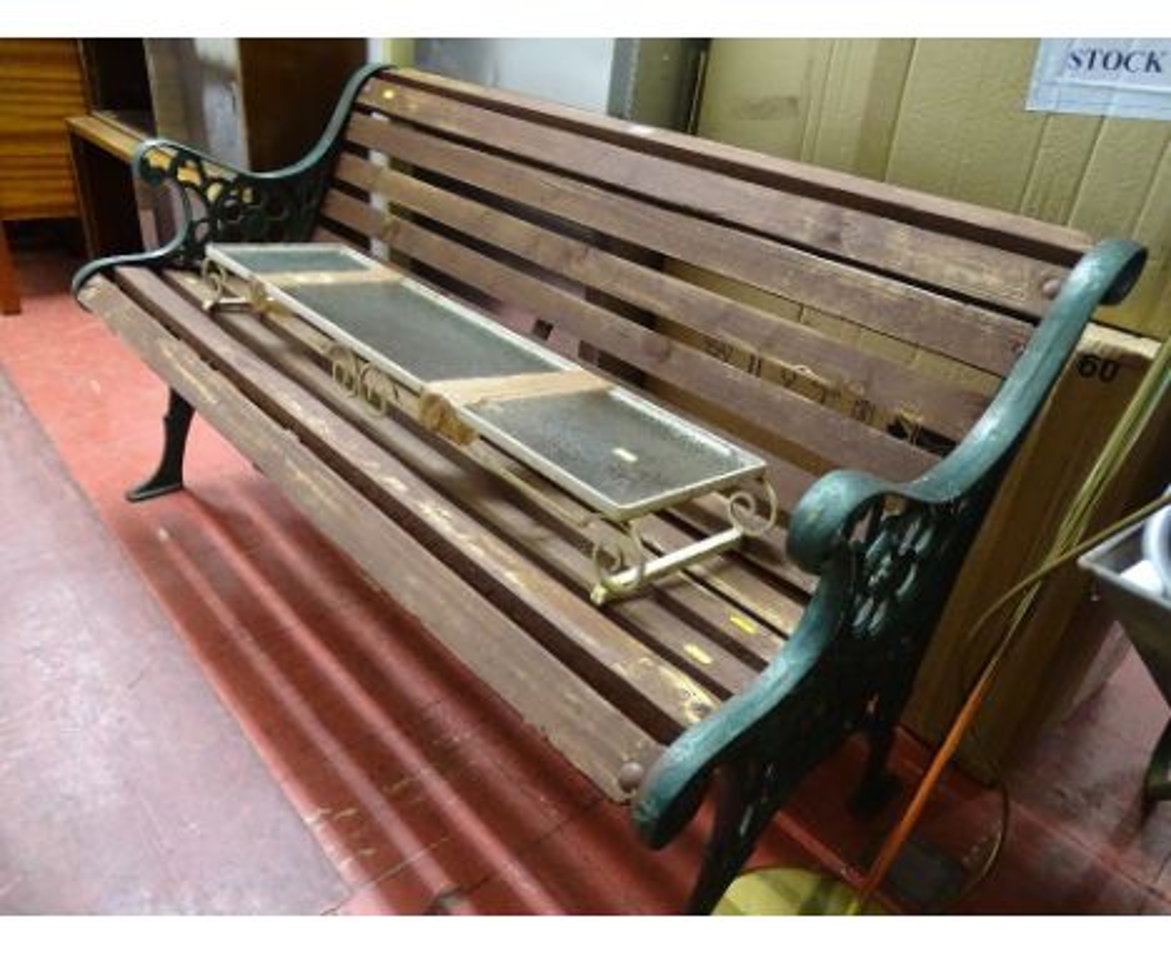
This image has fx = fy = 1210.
How far away does the ornate scrollwork casting at (231, 201) sit from the point where this was shot?
1) 10.34 m 2) 4.83 m 3) 2.26 m
3)
How much distance separates the camera from the bench backrest?
1) 2.46 m 2) 1.70 m
2)
What's the distance from my viewpoint to the wooden slat at (741, 201)?
1) 1.67 m 2) 0.86 m
1)
Camera distance of the glass topped display tray?
1) 1.66 m 2) 0.98 m 3) 0.58 m 4) 0.34 m
1)
Range to point (551, 807)?
1) 0.55 m 2) 1.72 m 3) 0.97 m
2)
How far apart, point to point, are the bench backrest at (709, 266) and the glass topped display tray at (501, 394)?
1) 0.20 m 2) 0.60 m 3) 0.35 m 4) 1.02 m
3)
does point (756, 111) sit further than 5 m away from the lens
1) No 2) Yes
1)
Let me know the depth of point (759, 339).
1) 1.64 m 2) 7.36 m 3) 3.47 m
1)
